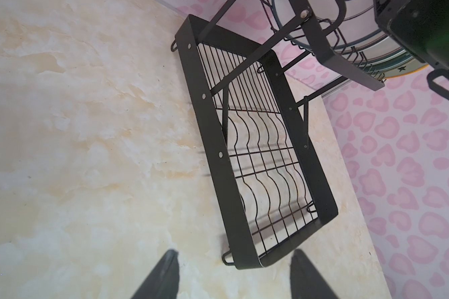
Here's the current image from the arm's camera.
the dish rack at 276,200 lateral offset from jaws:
Right: 95 millimetres.
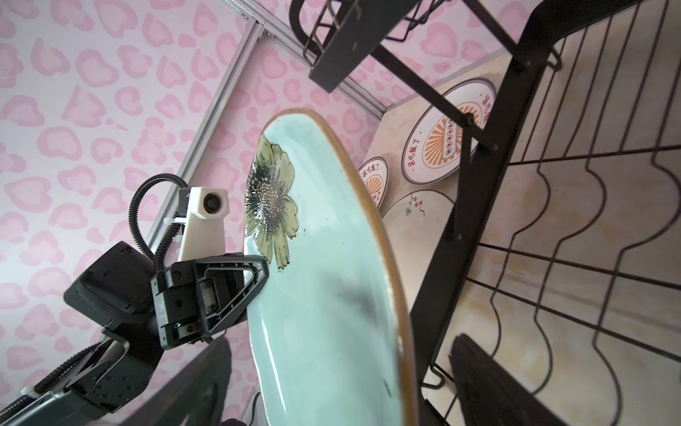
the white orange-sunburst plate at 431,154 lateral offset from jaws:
Right: 169 millimetres.
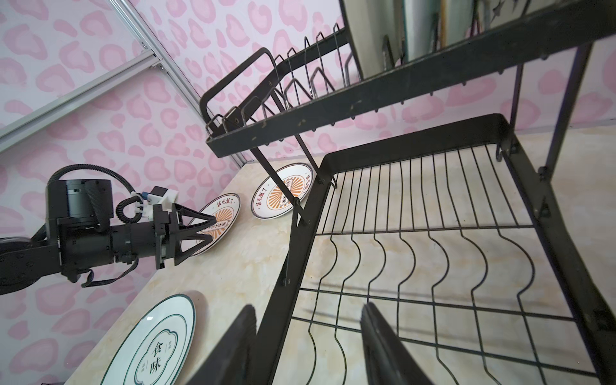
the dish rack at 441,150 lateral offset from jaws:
Right: 229 millimetres.
